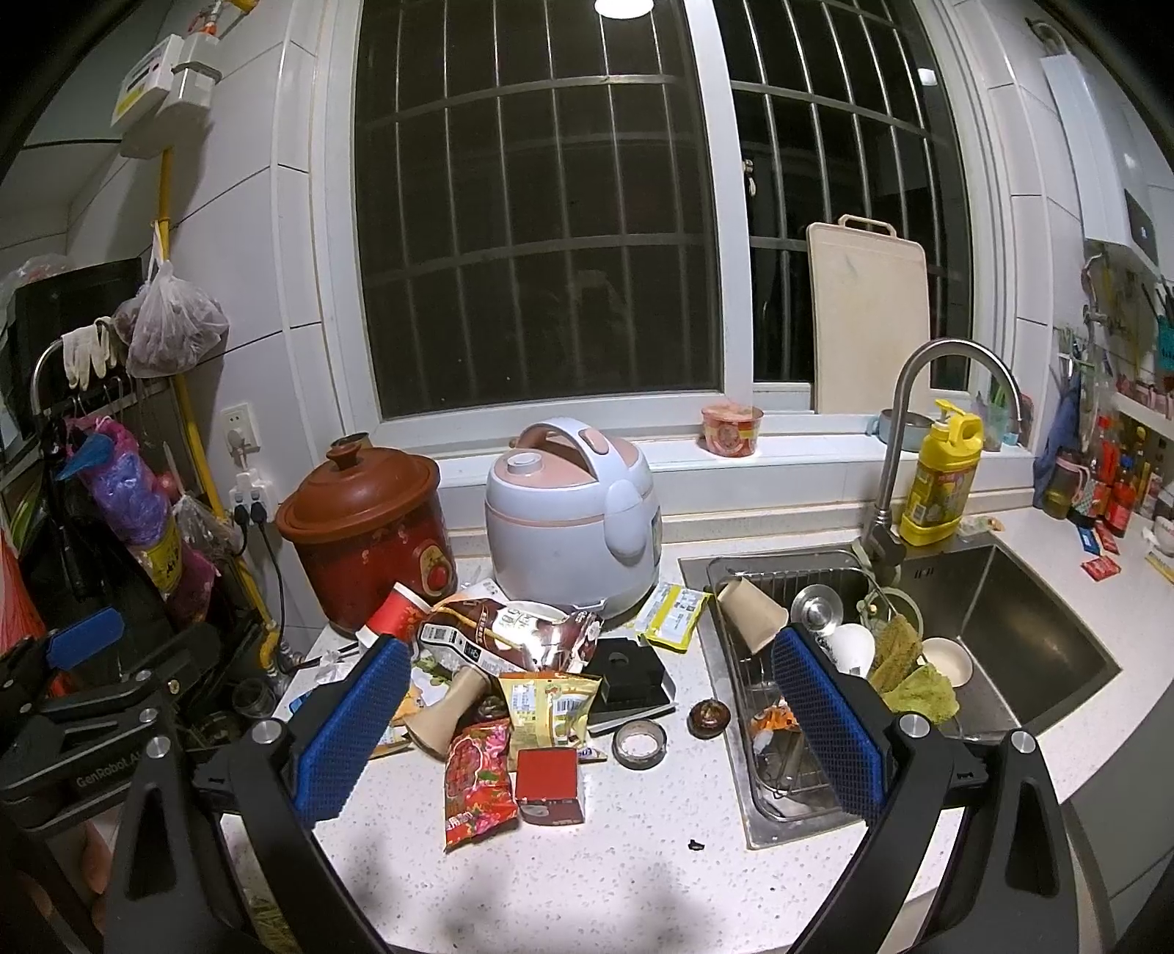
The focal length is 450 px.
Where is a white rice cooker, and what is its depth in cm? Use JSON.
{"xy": [572, 511], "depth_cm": 44.1}
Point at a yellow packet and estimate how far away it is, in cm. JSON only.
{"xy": [548, 707], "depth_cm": 36.3}
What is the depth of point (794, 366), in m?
0.831
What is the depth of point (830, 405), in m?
0.726
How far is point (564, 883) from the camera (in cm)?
26.0
